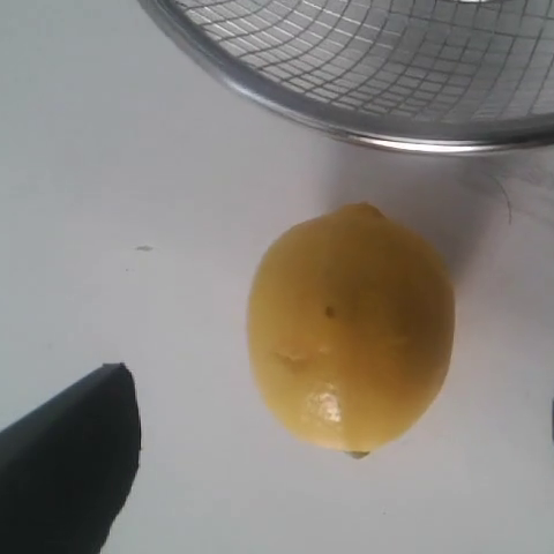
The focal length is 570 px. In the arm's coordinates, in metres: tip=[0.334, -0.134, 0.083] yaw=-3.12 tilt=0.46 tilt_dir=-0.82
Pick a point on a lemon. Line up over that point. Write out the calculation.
Lemon: at (351, 326)
Spot straight below the gripper: (367, 384)
Error right in the picture ~ -0.004 m
Error up in the picture ~ 0.013 m
Picture right, in the arm's axes = (cos(yaw), sin(yaw)) = (cos(-3.12), sin(-3.12)) = (-1.000, -0.022)
Picture up, in the arm's axes = (-sin(yaw), cos(yaw)) = (0.022, -1.000)
Move = error right * picture right + error up * picture up = -0.004 * (-1.000, -0.022) + 0.013 * (0.022, -1.000) = (0.004, -0.013) m
Target = tip + move = (0.334, -0.134) + (0.004, -0.013) = (0.338, -0.147) m
Distance to move = sqrt(0.004**2 + (-0.013)**2) = 0.014 m
Lined up before moving (within 0.02 m)? 0.014 < 0.02, so yes
